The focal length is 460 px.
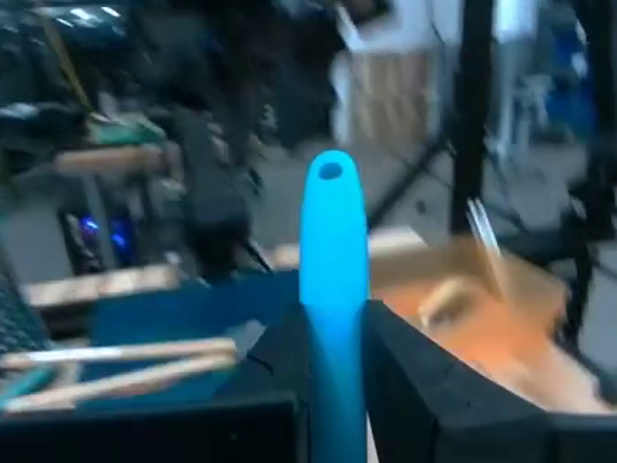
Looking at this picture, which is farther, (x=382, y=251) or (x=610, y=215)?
(x=610, y=215)

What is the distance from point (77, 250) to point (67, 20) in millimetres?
2512

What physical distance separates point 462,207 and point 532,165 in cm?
333.6

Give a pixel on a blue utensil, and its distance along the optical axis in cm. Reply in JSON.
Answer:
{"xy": [329, 269], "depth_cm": 10.0}

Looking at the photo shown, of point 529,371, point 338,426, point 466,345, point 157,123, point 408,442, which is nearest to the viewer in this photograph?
point 408,442

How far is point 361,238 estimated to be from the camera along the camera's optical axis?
103mm

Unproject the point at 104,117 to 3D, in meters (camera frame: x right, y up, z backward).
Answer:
(-0.918, 0.513, -2.080)

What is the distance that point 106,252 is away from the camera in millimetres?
1922

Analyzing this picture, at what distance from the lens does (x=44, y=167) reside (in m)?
4.096

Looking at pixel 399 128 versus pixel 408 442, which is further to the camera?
pixel 399 128

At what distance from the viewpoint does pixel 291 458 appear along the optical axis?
0.035 metres

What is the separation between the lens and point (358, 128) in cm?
471.9

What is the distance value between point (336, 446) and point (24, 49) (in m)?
4.763

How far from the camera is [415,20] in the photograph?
14.521ft

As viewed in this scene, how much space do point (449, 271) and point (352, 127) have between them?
13.781 ft

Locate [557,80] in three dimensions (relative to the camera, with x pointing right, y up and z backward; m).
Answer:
(1.965, 1.189, -3.654)

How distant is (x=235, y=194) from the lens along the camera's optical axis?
592 mm

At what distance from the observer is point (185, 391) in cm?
44.7
